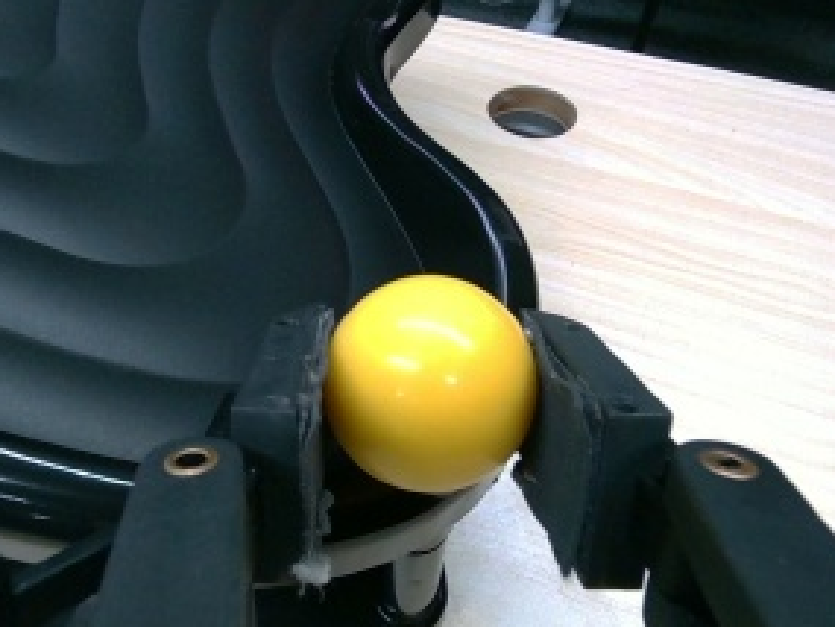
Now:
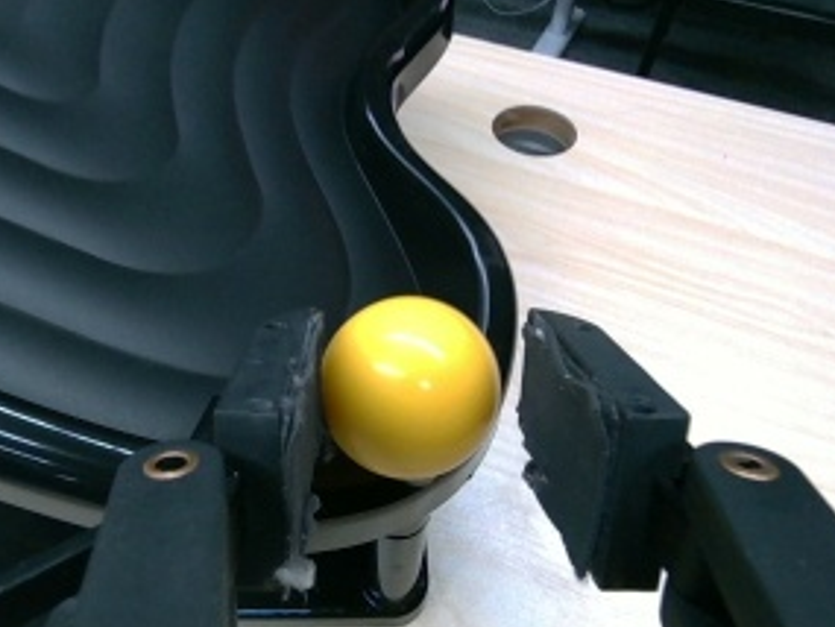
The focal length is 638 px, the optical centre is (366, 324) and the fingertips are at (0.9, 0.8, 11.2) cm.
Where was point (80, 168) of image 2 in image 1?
[35, 150]
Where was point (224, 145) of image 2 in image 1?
[198, 126]
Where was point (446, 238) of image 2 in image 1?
[454, 215]
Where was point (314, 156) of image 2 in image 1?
[300, 137]
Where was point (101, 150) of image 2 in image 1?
[59, 130]
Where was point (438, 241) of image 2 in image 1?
[444, 219]
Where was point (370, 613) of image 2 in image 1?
out of view
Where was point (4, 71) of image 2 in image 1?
out of view
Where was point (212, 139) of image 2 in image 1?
[187, 115]
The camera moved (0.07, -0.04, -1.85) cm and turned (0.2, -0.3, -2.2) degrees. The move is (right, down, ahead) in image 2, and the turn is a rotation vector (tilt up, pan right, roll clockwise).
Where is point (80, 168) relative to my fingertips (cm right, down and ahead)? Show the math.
In image 1: (35, 150)
Lens distortion: small
Without the rotation = (35, 150) rotated by (-0.2, 0.3, 2.2) degrees = (46, 140)
Parallax in x = 46 - 80 = -34 px
Pixels from centre = 46 - 366 = -320 px
Depth = (focal length × move right - pixels from centre × move ahead) / parallax = (638 × 0.07 - (-320) × (-1.85)) / (-34) = (44.66 - 592) / (-34) = -547.34 / (-34) = 16.1 cm
Right of the camera = (x - centre x) × depth / focal length = (80 - 366) × 16.1 / 638 = -7.2 cm
Down from the camera = (y - centre y) × depth / focal length = (168 - 324) × 16.1 / 638 = -3.9 cm
Offset = (right, down, depth) - fingertips = (-7.2, -3.9, 16.1) - (0.9, 0.8, 11.2) = (-8.1, -4.7, 4.9) cm
Between the fingers? no
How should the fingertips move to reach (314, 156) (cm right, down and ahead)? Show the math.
In image 1: (300, 137)
Lens distortion: small
Without the rotation = (300, 137) rotated by (-0.2, 0.3, 2.2) degrees = (311, 137)
Parallax in y = 137 - 156 = -19 px
Pixels from centre = 137 - 324 = -187 px
Depth = (focal length × move down - pixels from centre × move ahead) / parallax = (638 × (-0.04) - (-187) × (-1.85)) / (-19) = (-25.52 - 345.95) / (-19) = -371.47 / (-19) = 19.6 cm
Right of the camera = (x - centre x) × depth / focal length = (314 - 366) × 19.6 / 638 = -1.6 cm
Down from the camera = (y - centre y) × depth / focal length = (156 - 324) × 19.6 / 638 = -5.2 cm
Offset = (right, down, depth) - fingertips = (-1.6, -5.2, 19.6) - (0.9, 0.8, 11.2) = (-2.5, -6.0, 8.4) cm
Between the fingers? no
